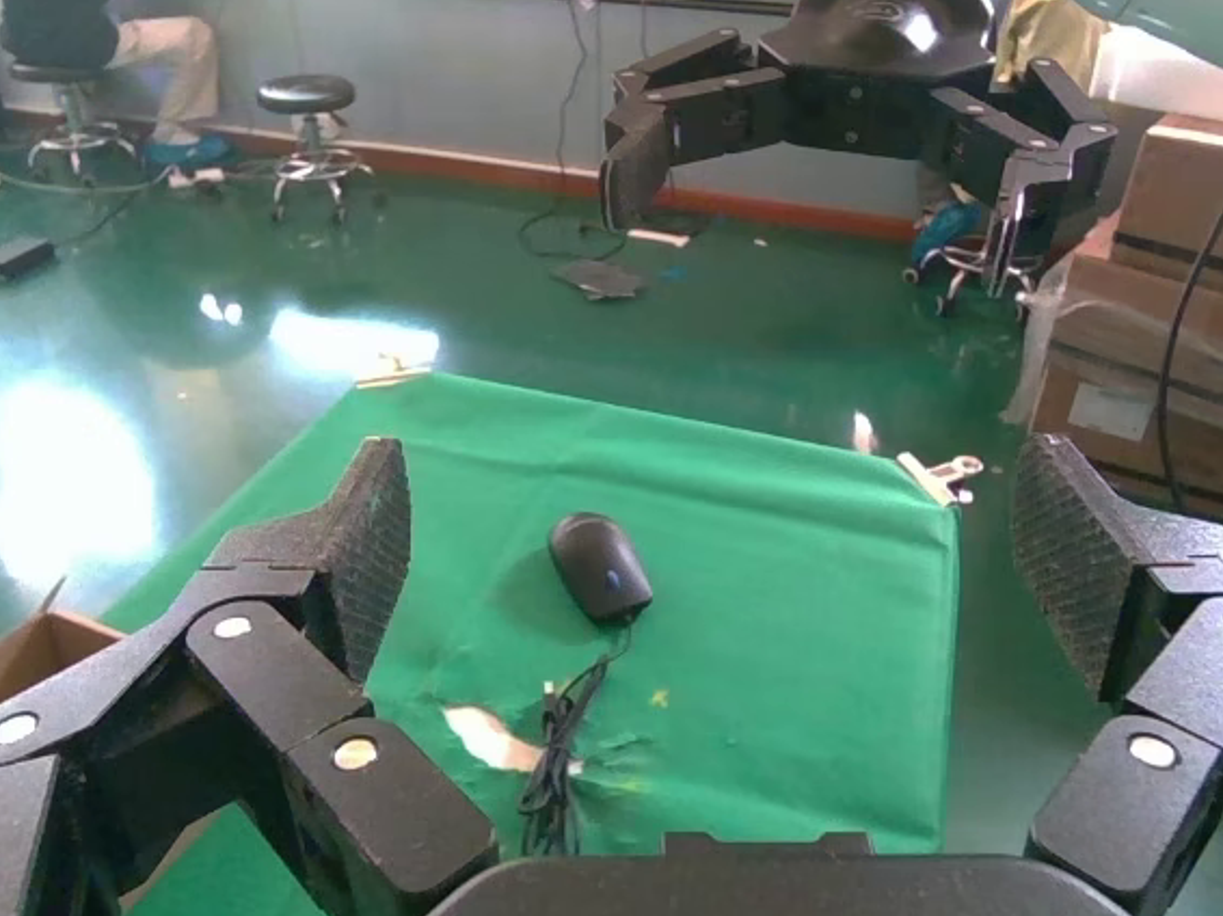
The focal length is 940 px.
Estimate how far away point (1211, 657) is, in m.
0.098
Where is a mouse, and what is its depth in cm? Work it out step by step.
Location: (601, 564)
Edge pixels: (573, 514), (627, 622)
Span in pixels = √((627 − 573)² + (622 − 514)²) = 121 px
True span ≈ 9.5 cm
Distance from the camera = focal length × true span / span in pixels = 940 × 9.5 / 121 = 73.8 cm
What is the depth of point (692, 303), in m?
2.985
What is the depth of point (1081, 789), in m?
0.080
